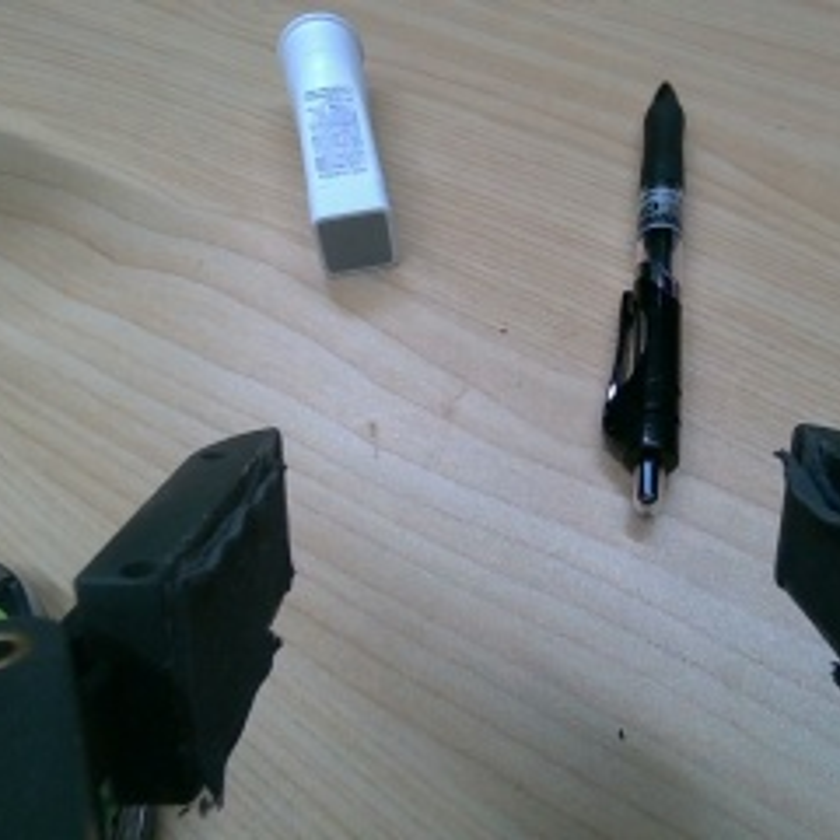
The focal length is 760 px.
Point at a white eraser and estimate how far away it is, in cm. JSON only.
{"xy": [323, 57], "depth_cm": 21.8}
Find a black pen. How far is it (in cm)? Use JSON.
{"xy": [642, 411], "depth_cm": 16.1}
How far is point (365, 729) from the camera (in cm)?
13.3
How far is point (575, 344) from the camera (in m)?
0.182
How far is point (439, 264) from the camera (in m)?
0.200
